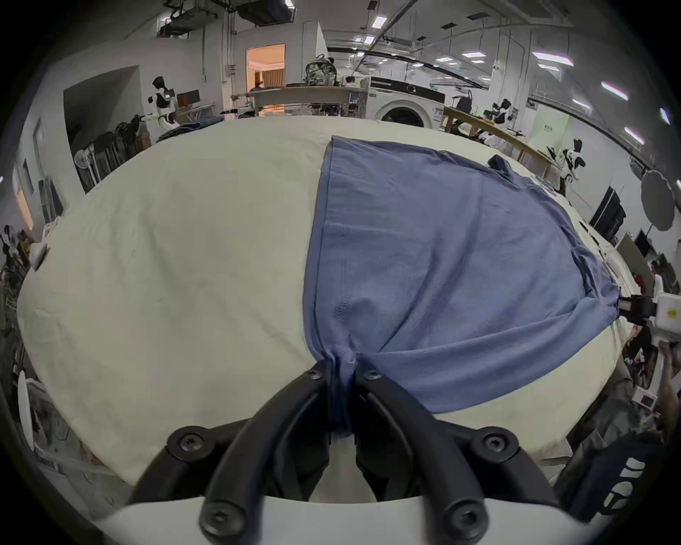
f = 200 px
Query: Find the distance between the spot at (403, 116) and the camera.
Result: about 1185 mm
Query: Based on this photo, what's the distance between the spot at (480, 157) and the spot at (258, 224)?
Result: about 781 mm
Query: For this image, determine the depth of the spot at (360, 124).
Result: about 596 mm
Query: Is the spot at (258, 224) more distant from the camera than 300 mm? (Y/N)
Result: N
